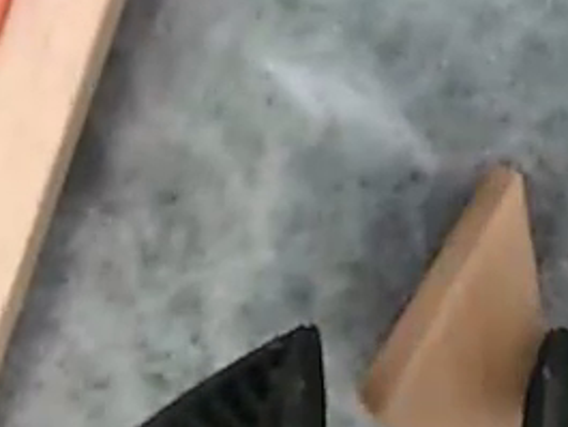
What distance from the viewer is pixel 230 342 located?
0.435 ft

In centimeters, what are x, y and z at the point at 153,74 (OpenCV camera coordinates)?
(-1.6, -1.7, 12.1)

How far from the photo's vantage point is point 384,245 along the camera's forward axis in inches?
4.96

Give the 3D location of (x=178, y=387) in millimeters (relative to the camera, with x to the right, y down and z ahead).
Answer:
(-14, 24, 135)

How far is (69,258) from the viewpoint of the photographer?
0.427 ft

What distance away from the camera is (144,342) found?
133mm

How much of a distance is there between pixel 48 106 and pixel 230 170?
23 mm

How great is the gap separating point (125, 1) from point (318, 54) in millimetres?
23

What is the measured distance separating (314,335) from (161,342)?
24 mm

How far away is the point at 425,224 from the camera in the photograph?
0.125 metres

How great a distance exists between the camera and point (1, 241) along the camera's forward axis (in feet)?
0.396

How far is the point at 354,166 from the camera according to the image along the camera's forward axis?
4.83 inches

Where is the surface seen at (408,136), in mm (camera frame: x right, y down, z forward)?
(16, -10, 121)

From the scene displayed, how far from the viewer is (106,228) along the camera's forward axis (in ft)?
0.420

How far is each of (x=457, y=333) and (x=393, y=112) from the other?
0.093 ft

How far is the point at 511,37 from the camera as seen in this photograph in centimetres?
11.6
